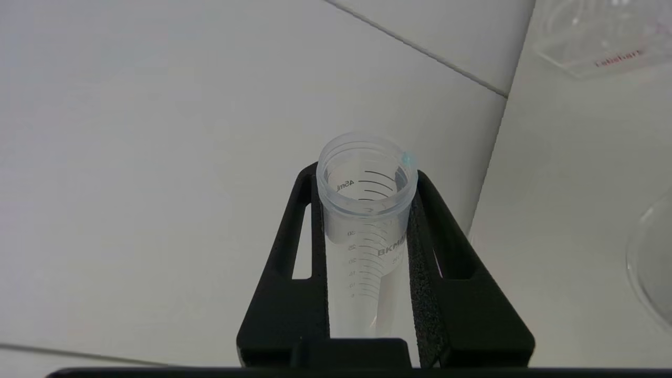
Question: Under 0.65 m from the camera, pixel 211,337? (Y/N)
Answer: Y

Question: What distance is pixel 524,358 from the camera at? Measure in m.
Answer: Around 0.063 m.

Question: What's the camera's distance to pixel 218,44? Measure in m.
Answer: Close to 0.324 m.

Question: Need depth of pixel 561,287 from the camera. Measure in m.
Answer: Depth: 0.307 m.

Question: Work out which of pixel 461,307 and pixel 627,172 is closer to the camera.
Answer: Pixel 461,307.

